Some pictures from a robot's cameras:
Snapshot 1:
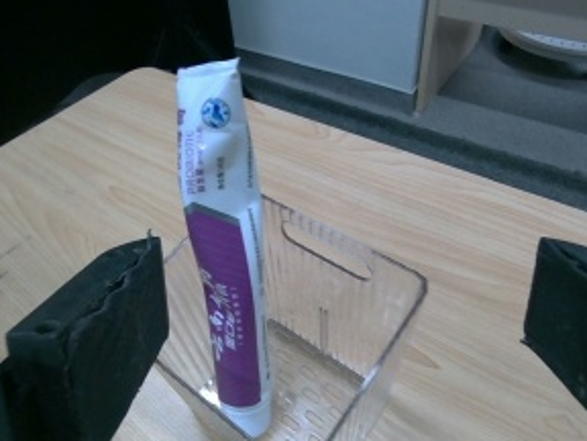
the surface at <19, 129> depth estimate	57.6 in
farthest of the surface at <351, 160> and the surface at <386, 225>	the surface at <351, 160>
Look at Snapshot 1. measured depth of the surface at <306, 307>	10.3 in
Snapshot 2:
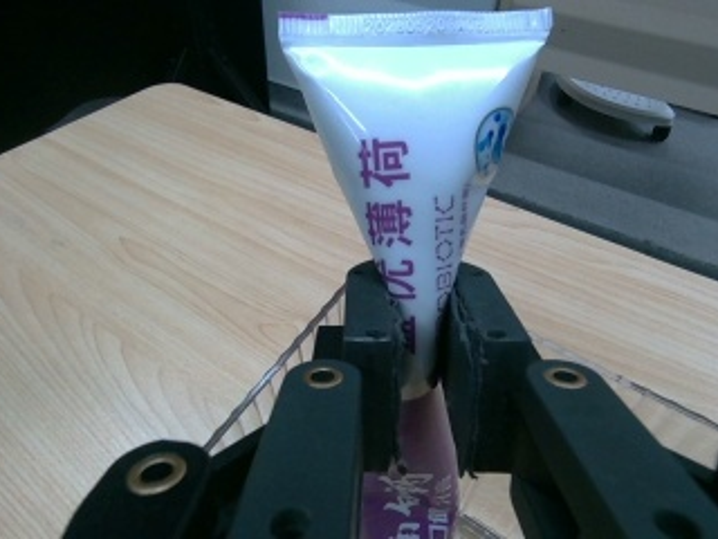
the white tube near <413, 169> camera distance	3.1 in
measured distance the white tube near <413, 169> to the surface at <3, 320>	11.4 in
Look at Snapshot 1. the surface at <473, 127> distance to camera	54.0 in
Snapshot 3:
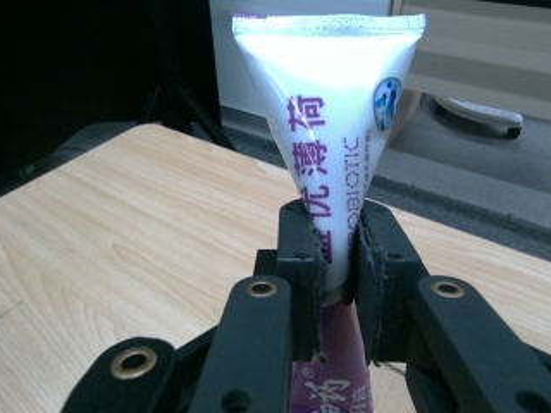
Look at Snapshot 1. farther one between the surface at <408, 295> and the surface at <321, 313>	the surface at <321, 313>
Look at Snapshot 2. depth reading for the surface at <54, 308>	11.2 in
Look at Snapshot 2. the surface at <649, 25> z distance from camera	39.5 in
